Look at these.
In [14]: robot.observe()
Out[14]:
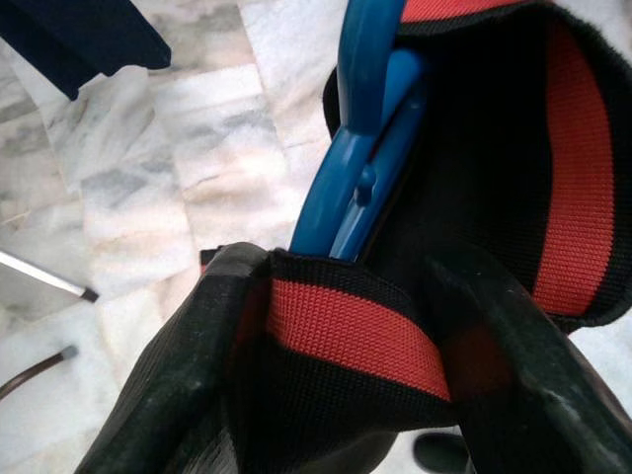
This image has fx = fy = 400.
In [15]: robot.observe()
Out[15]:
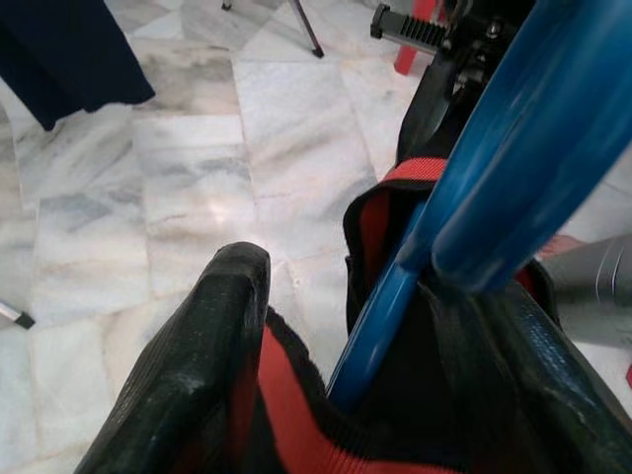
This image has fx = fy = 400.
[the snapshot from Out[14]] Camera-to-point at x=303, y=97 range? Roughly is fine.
The point at x=303, y=97 has a depth from the camera of 40 inches.
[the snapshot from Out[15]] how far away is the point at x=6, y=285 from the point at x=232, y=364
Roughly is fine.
The real-world distance between the point at x=232, y=364 and the point at x=6, y=285 is approximately 44 inches.
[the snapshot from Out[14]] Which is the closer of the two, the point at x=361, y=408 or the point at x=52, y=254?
When the point at x=361, y=408 and the point at x=52, y=254 are compared by distance to the camera, the closer is the point at x=361, y=408.
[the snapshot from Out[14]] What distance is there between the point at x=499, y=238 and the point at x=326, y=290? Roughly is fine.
The distance separating the point at x=499, y=238 and the point at x=326, y=290 is roughly 2 inches.
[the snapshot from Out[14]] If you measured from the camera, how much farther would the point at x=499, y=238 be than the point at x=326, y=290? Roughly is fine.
Depth-wise, the point at x=499, y=238 exceeds the point at x=326, y=290 by 1 inch.
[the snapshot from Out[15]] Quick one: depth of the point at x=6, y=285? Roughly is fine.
The z-distance from the camera to the point at x=6, y=285 is 36 inches.
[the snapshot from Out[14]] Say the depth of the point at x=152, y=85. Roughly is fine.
The point at x=152, y=85 sits 44 inches from the camera.
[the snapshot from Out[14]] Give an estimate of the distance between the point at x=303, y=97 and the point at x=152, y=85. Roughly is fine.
Straight-line distance, the point at x=303, y=97 to the point at x=152, y=85: 17 inches.
